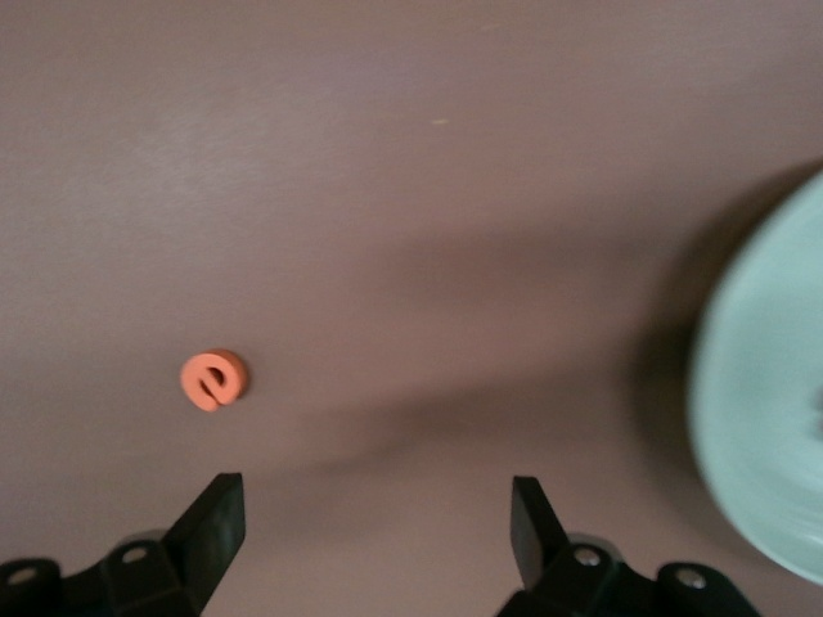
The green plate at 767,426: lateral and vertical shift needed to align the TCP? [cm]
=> 16.6 to the right, 0.3 up
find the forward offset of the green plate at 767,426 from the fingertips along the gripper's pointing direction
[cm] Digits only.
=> 5.2
